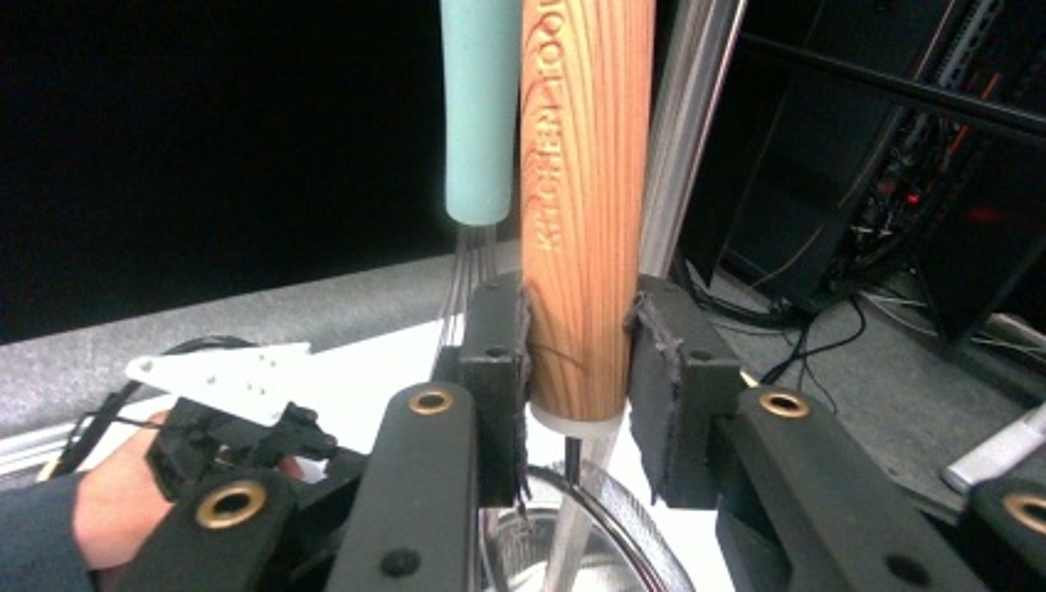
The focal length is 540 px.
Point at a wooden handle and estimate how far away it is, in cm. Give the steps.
Pixel: (605, 67)
Endpoints: (525, 208), (641, 211)
Apparent size = √((641 − 525)² + (211 − 208)²) = 116 px
Actual size ≈ 2.0 cm
Depth = focal length × actual size / apparent size = 540 × 2.0 / 116 = 9.3 cm
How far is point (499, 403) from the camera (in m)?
0.077
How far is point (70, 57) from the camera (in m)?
0.876
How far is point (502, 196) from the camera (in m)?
0.174
